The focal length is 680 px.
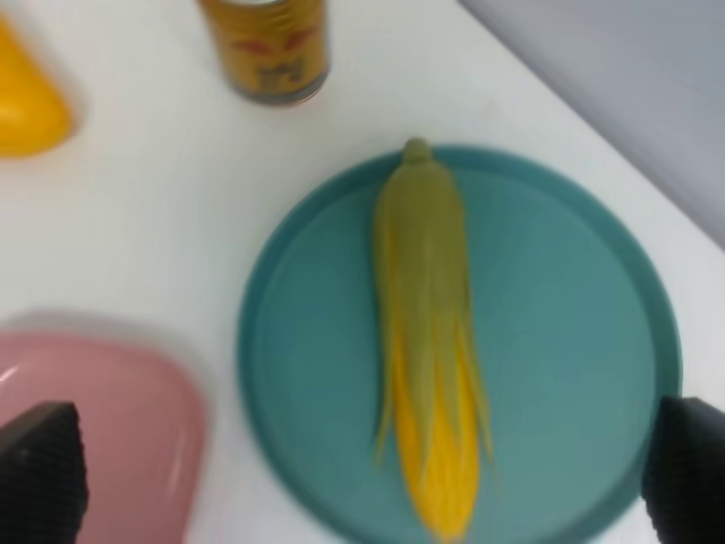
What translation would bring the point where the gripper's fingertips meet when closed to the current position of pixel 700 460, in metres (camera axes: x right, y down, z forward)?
(0.050, -0.001, -0.010)

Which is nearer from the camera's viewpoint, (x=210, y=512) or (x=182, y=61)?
(x=210, y=512)

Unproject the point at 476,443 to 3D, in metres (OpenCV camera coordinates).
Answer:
(0.056, 0.080, 0.326)

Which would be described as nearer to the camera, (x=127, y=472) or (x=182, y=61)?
(x=127, y=472)

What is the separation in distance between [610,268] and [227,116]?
22.9 cm

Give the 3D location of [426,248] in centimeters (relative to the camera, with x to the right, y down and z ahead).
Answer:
(3.2, -1.3, 32.9)

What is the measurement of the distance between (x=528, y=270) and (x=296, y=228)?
0.127m

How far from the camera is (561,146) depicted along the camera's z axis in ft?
1.318

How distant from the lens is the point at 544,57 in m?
0.414

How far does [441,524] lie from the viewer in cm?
30.6

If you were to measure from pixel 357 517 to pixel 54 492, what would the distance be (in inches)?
9.62

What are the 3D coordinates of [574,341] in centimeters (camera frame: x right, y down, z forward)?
(10.8, 3.3, 34.6)

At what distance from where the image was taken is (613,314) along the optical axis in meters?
0.350

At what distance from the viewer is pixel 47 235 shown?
37.2cm

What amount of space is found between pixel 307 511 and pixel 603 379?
0.523 ft

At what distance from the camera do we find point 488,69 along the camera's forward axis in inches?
16.39

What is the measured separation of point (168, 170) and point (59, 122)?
0.063 metres

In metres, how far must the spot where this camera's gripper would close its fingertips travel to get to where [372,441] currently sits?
0.227

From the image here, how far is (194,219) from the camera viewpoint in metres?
0.379

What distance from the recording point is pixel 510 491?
1.076 feet

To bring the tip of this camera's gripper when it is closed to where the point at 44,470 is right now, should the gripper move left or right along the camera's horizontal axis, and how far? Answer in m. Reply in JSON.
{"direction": "left", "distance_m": 0.050}

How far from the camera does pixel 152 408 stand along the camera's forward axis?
0.347m

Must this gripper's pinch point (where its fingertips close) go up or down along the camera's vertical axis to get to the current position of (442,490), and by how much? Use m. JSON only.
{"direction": "down", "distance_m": 0.065}

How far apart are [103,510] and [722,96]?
0.359 m
